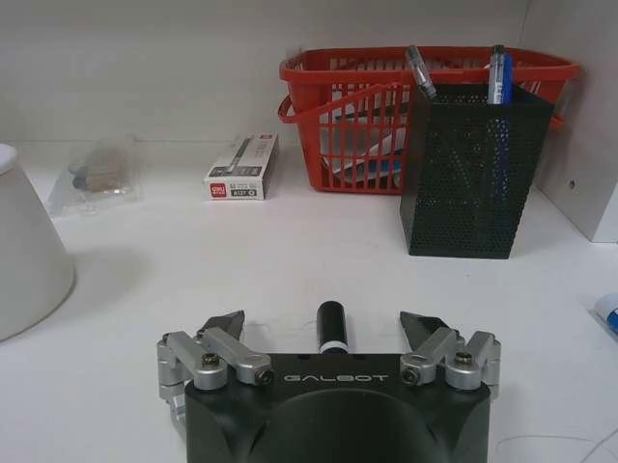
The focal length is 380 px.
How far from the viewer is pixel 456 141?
233mm

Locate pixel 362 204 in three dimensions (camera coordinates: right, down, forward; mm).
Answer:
(55, -29, 353)

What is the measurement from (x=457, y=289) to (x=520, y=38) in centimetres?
34.2

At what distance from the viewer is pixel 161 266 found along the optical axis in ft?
0.910

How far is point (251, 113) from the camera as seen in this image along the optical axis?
0.501 metres

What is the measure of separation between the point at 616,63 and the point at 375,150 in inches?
7.07

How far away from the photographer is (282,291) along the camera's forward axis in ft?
0.818

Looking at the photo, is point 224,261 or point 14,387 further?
point 224,261

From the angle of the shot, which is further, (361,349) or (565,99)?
(565,99)

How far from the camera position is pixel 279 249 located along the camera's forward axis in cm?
29.3

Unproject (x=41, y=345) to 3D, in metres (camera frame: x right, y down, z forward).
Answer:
(-0.150, 0.063, 0.214)

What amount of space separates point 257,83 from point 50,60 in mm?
280

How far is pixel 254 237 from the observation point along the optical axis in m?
0.309

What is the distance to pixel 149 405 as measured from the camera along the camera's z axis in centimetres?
17.9

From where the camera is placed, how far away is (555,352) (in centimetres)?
19.7

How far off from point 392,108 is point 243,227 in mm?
157

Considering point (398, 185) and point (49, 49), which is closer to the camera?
point (398, 185)
